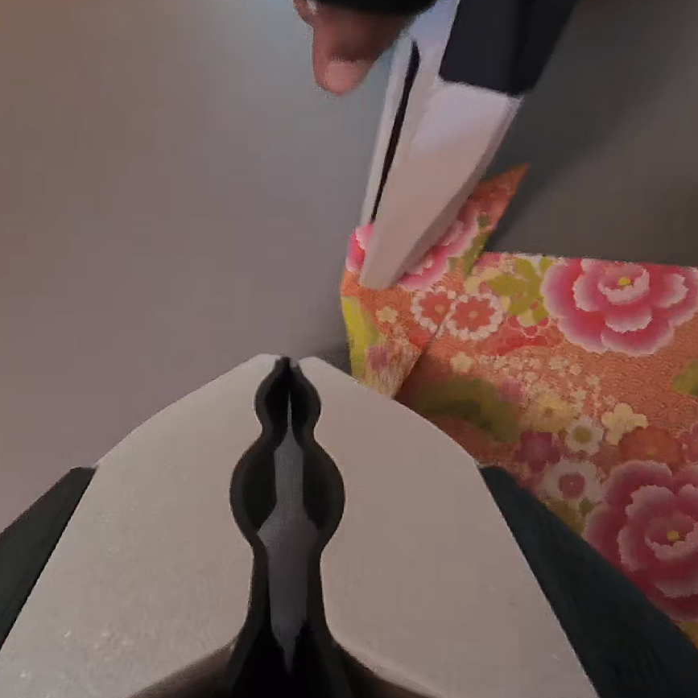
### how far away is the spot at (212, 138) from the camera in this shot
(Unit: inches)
7.3 inches.

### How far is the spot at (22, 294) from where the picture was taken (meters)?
0.171 meters.

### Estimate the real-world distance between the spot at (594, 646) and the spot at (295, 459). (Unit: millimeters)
90 millimeters.

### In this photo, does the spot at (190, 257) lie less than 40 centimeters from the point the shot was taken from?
Yes.

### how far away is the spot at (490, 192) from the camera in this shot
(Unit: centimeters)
17.2 centimeters.

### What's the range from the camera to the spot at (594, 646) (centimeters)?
6.9 centimeters.

